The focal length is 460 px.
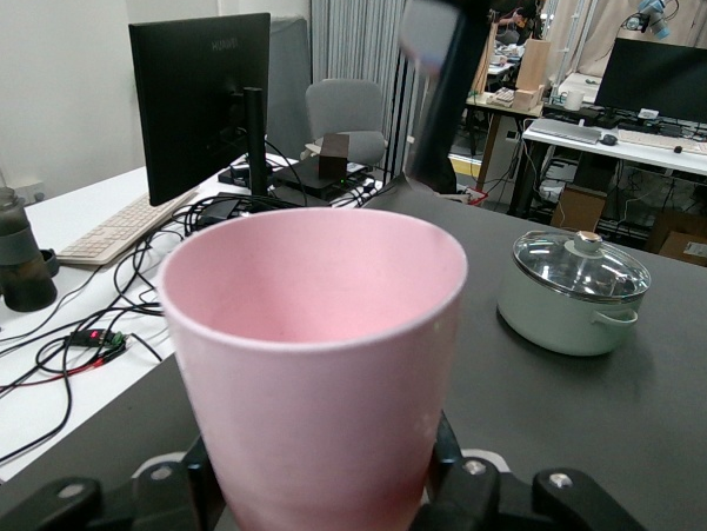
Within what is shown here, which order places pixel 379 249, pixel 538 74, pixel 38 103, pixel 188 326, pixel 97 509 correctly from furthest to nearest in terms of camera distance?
pixel 538 74 > pixel 38 103 > pixel 379 249 > pixel 97 509 > pixel 188 326

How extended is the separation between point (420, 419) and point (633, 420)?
30.05 inches

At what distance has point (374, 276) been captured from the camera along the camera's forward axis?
138 millimetres

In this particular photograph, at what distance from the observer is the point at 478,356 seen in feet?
2.616

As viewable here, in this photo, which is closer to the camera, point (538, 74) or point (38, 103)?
point (38, 103)

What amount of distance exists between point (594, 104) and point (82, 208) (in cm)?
237.4

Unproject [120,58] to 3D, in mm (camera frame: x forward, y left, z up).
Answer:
(2364, 1198, 1066)

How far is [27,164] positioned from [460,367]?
225.6cm

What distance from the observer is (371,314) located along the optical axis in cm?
14.2

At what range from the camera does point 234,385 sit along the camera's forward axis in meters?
0.083

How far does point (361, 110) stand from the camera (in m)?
2.312

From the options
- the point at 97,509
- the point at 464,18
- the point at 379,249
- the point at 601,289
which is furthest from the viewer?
the point at 601,289

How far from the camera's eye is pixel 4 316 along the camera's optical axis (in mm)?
809

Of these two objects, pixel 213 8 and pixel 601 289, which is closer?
pixel 601 289

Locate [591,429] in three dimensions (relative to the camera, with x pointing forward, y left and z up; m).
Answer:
(0.677, -0.361, -0.248)

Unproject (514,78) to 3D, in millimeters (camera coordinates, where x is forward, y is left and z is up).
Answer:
(2699, -960, 1114)

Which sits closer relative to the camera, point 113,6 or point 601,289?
point 601,289

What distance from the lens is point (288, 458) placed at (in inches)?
3.53

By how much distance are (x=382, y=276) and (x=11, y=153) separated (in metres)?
2.507

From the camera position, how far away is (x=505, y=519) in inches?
4.01

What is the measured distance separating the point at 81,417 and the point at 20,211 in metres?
0.371

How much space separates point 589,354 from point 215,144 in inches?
34.40

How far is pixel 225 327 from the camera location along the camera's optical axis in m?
0.126
